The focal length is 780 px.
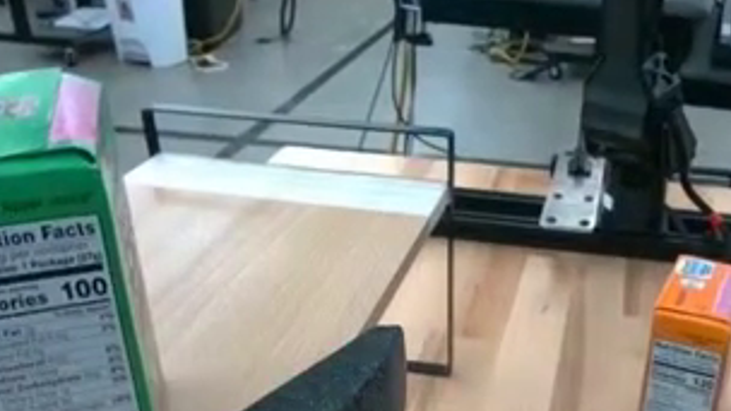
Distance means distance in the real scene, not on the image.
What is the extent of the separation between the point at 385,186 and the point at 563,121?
304.3 centimetres

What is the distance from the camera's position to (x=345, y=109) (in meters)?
3.558

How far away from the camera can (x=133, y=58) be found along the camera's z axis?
4.244 metres

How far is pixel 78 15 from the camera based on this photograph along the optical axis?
441.0 centimetres

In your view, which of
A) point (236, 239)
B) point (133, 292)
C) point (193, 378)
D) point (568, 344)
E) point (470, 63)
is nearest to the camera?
point (133, 292)

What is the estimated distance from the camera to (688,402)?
0.395m

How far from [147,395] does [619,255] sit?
52.7 cm

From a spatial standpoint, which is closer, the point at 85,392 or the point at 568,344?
the point at 85,392

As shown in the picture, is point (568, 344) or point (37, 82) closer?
point (37, 82)

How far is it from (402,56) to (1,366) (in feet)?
3.675

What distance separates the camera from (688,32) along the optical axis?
39.81 inches

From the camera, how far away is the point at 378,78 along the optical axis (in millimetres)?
3920

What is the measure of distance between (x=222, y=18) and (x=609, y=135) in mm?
4173

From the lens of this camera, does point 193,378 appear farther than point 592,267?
No

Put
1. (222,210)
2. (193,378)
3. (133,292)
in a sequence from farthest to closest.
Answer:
(222,210)
(193,378)
(133,292)

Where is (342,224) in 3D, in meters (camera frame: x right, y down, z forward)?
(-0.011, 0.011, 0.436)

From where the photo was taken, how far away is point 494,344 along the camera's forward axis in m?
0.571

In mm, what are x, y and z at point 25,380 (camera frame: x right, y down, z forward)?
(-90, 48, 228)

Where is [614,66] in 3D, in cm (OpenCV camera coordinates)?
(19.8, -11.2, 60.0)

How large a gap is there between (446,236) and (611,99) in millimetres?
201

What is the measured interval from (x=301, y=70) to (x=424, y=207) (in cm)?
369.4

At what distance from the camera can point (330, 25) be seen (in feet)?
16.141

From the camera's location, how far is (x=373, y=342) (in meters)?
0.100
